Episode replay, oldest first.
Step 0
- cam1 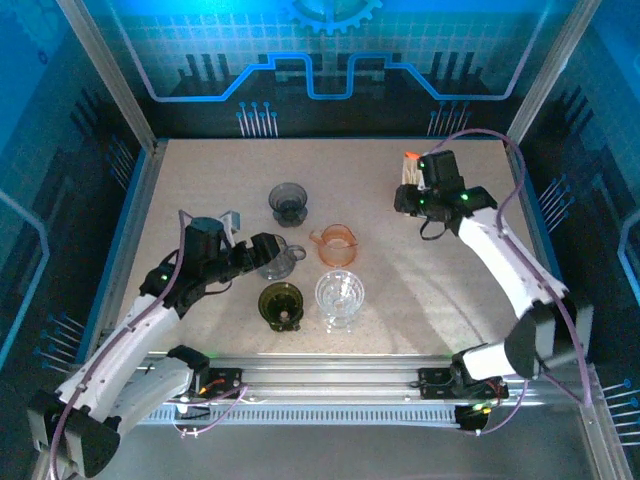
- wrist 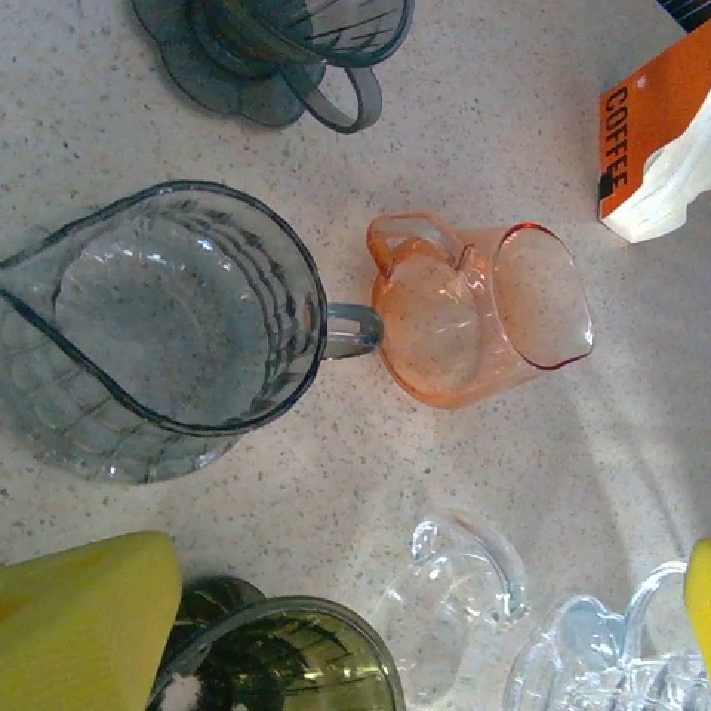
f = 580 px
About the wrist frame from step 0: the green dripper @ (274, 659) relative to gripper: Left 6 centimetres, down 13 centimetres, forward 7 centimetres
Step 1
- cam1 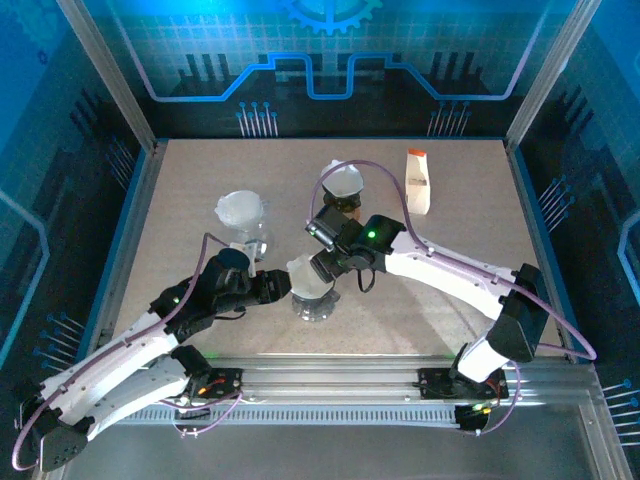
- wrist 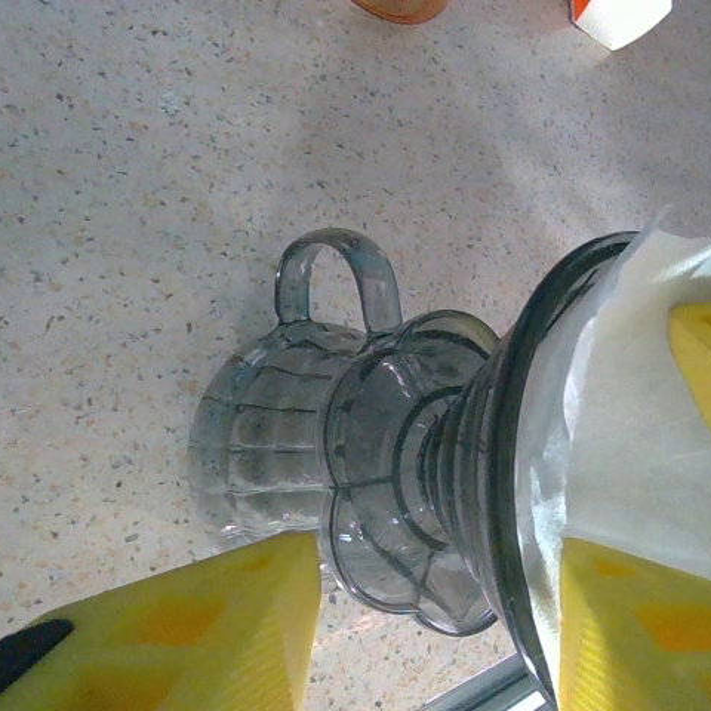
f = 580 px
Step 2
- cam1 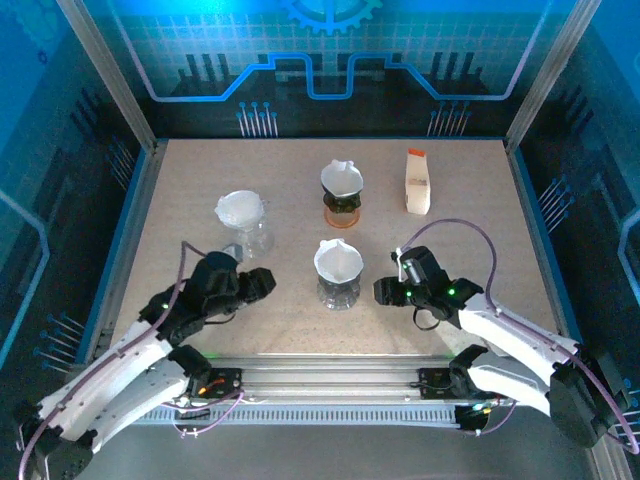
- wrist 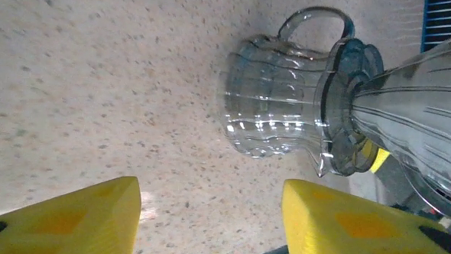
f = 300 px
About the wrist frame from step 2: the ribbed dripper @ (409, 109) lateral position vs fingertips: Right 10 centimetres
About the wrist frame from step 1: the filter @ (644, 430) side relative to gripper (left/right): Right
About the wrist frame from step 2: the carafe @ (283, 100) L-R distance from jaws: Right 5 centimetres
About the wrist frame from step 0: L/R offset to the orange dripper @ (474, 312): Right 2 centimetres
